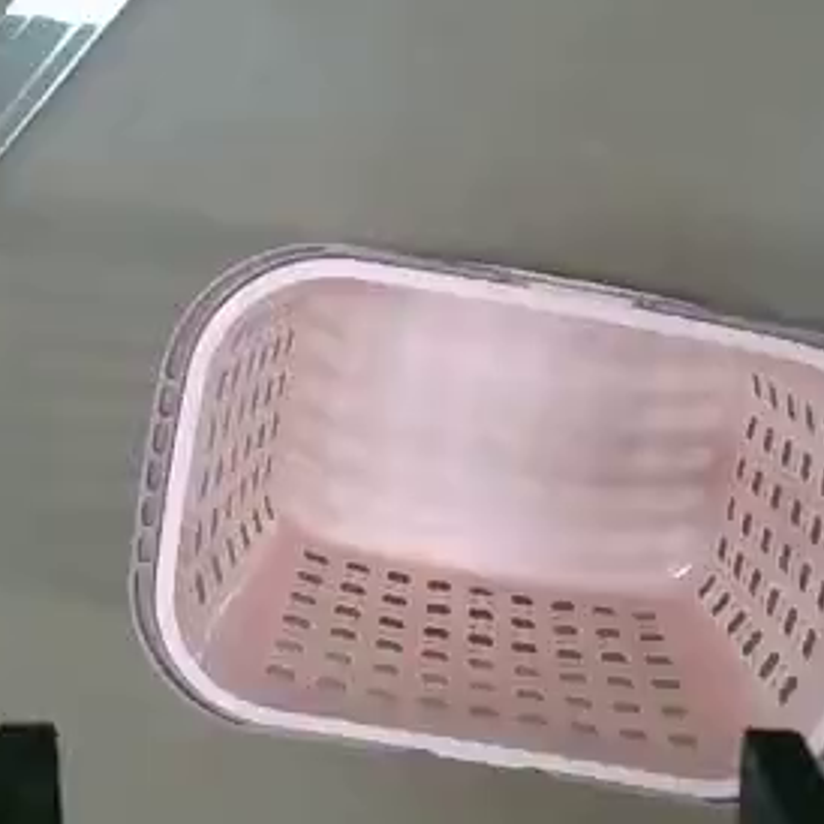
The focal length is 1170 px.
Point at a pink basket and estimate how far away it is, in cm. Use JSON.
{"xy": [479, 515], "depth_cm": 62.7}
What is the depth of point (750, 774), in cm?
13.0
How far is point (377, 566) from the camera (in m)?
0.615
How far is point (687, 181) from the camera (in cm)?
60.4
